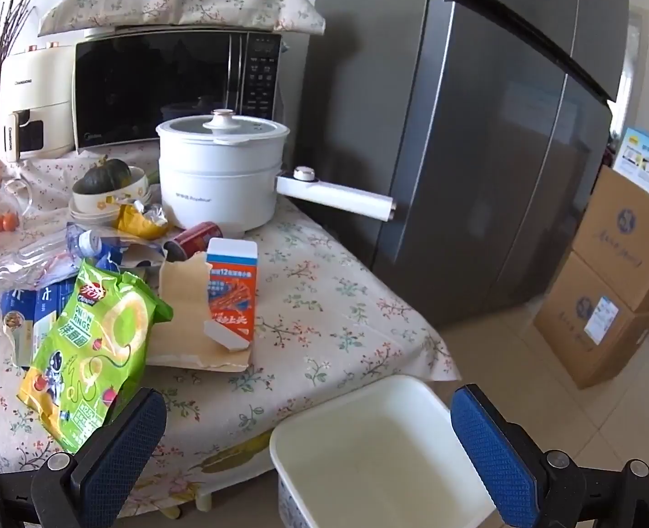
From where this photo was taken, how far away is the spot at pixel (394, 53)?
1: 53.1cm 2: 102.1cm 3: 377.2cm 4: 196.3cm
1

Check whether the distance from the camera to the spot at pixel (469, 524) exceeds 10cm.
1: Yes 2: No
1

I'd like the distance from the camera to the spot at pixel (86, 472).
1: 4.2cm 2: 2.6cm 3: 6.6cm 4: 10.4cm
1

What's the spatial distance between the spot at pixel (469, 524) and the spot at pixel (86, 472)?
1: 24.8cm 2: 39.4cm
2

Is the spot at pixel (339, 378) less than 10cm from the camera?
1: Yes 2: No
2

